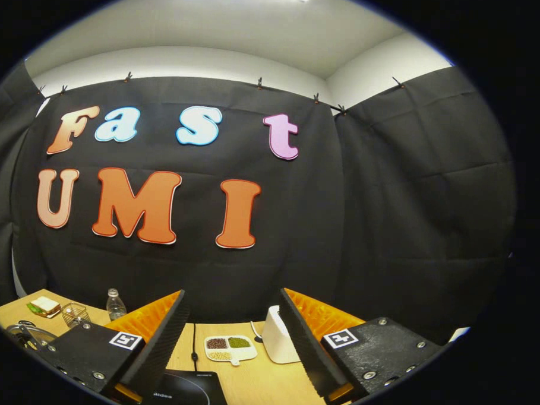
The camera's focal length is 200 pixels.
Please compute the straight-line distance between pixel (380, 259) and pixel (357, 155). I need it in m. ~0.61 m
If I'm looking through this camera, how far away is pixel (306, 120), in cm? ~97 cm
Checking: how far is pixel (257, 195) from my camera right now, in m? ~0.77 m
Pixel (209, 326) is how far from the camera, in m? ~0.53 m
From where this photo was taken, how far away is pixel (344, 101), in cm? ~178 cm
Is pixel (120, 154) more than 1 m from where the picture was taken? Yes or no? No
